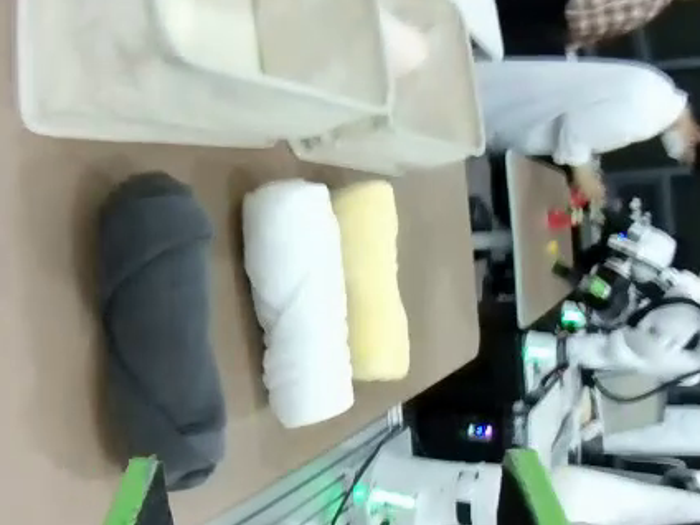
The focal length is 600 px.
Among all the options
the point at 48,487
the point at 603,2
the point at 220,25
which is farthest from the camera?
the point at 603,2

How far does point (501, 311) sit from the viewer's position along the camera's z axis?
6.491 ft

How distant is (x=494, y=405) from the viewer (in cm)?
195.3

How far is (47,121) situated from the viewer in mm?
348

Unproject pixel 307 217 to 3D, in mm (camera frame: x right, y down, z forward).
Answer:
(-35, -39, 506)

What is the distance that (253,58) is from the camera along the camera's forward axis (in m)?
0.556

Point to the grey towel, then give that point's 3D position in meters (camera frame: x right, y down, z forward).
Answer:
(156, 329), at (-0.120, 0.041, 0.357)

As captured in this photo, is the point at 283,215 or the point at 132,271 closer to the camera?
the point at 132,271

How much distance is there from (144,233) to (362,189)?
30.1 centimetres

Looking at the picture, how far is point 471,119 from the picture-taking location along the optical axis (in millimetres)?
785

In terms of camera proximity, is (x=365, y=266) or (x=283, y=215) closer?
(x=283, y=215)

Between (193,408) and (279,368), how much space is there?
14.6cm

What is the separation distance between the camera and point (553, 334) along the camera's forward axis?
2.159 m

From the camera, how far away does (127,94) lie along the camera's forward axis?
0.318m

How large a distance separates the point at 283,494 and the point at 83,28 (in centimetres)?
67.1

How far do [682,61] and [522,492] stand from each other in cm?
438.9

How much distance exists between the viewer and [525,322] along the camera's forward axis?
6.372 feet

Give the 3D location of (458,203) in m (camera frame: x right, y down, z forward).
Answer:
(0.193, -0.106, 1.056)
